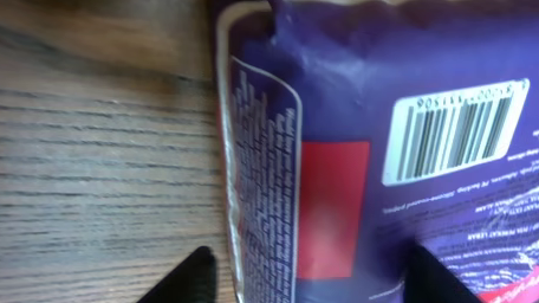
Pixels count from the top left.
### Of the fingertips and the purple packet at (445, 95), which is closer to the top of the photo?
The purple packet at (445, 95).

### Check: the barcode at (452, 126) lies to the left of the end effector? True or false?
False.

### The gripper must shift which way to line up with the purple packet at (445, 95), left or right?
Right.

